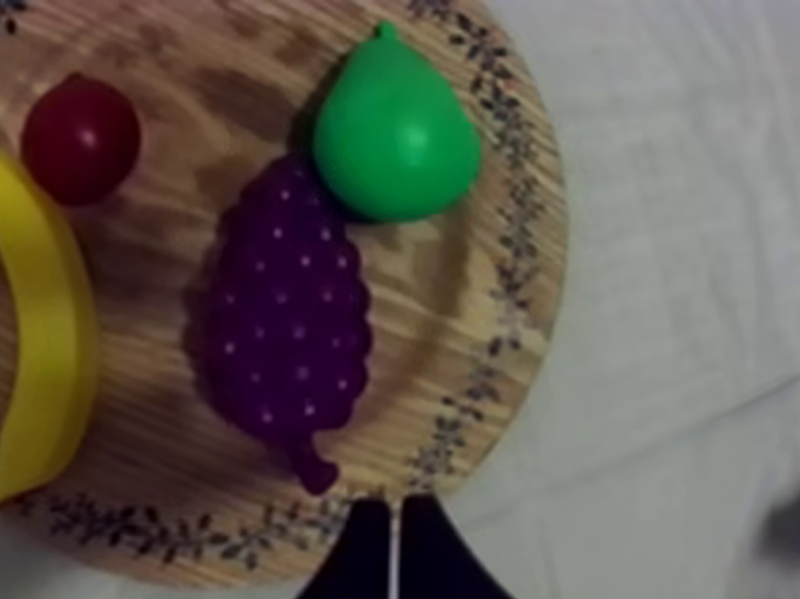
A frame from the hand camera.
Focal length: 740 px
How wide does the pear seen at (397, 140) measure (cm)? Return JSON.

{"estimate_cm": 7.0}

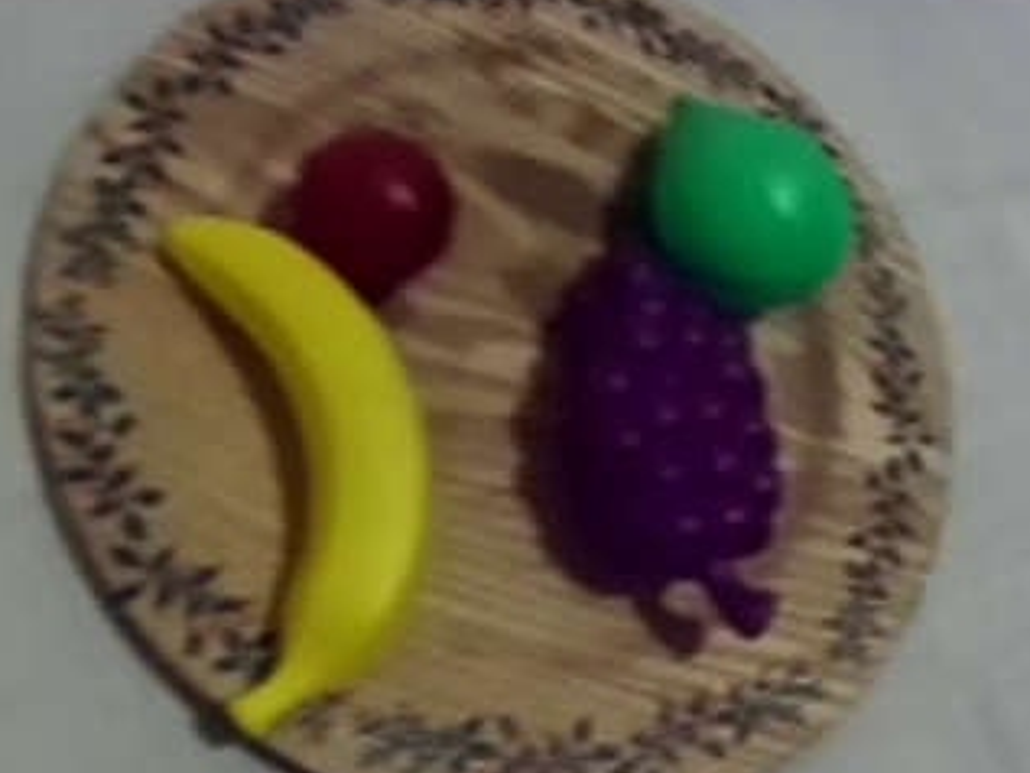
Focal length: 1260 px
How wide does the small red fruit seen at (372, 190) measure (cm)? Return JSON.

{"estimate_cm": 4.8}

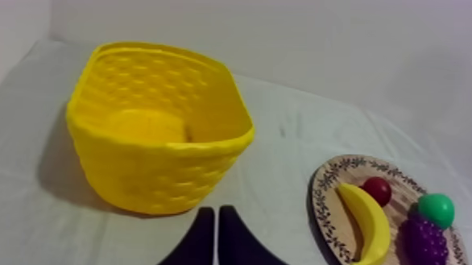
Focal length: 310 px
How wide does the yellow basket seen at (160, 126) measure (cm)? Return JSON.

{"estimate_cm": 17.8}

